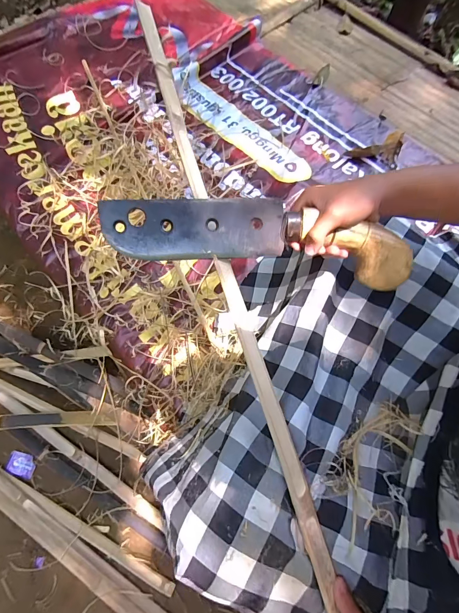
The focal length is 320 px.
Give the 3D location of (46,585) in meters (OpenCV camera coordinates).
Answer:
(-0.472, 0.719, 0.825)

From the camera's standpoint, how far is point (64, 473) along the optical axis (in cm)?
92.0

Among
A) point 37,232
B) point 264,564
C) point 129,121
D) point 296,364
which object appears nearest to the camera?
point 264,564

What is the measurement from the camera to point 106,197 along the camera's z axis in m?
0.722

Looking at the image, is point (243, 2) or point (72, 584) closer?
point (72, 584)

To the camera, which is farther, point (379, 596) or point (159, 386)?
point (159, 386)

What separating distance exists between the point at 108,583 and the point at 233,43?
1.502 meters

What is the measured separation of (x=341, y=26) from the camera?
98.9cm

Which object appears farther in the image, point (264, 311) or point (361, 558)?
point (264, 311)

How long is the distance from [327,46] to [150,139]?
0.636 meters

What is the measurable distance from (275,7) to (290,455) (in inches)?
52.64

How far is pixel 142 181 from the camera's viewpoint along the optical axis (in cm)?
73.3

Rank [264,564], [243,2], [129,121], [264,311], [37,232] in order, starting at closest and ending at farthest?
[264,564] < [264,311] < [37,232] < [129,121] < [243,2]

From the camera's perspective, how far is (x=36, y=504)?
0.883 m

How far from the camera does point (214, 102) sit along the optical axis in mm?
857

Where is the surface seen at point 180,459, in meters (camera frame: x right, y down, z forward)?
(-0.070, 0.220, 0.461)

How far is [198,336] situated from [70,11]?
112.4 cm

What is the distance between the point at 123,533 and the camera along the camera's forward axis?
0.871 m

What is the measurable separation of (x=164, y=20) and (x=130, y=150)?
0.605 metres

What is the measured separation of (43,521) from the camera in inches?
34.37

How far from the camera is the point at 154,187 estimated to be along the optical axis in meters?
0.725

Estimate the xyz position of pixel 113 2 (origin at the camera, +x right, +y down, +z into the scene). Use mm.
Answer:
(-373, -977, 1031)

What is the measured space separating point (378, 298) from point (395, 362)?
0.310 ft
